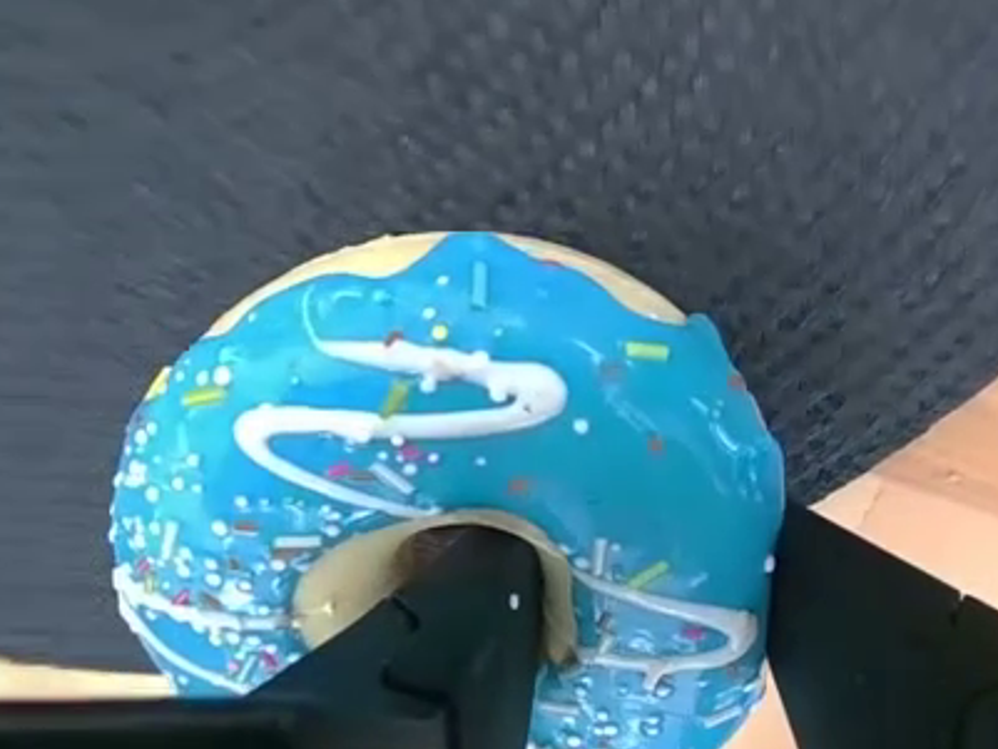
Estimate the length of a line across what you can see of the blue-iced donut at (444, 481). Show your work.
Actual size ~ 7.1 cm
Edges: (152, 383), (765, 625)
Size in the image = sqrt((765 - 152)**2 + (625 - 383)**2) = 659 px
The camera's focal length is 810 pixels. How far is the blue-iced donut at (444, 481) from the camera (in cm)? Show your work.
Distance = focal length * actual size / size in the image = 810 * 7.1 / 659 = 8.7 cm
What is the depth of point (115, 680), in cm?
12.9
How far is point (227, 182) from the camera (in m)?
0.095
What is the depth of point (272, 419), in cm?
7.9
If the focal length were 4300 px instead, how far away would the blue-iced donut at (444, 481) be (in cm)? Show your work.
Distance = focal length * actual size / size in the image = 4300 * 7.1 / 659 = 46.3 cm
